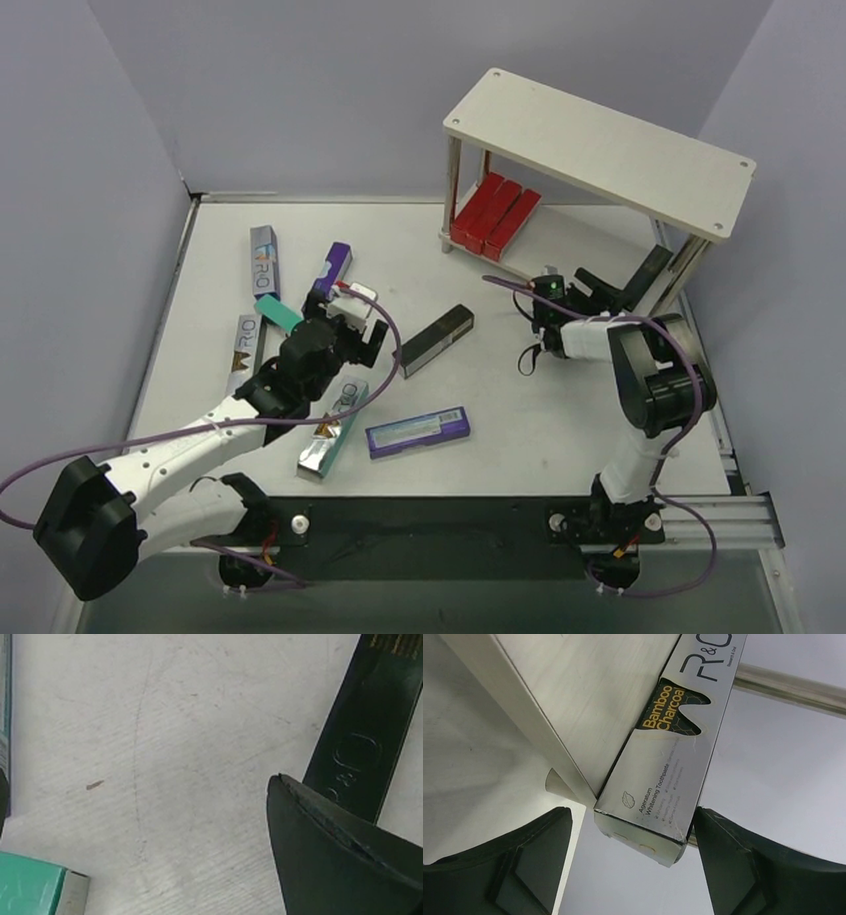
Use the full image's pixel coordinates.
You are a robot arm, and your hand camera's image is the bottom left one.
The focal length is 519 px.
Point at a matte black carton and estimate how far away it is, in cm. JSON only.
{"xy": [385, 679], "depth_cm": 27.8}
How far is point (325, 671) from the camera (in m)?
0.340
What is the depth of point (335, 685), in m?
0.334
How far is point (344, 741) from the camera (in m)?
0.271
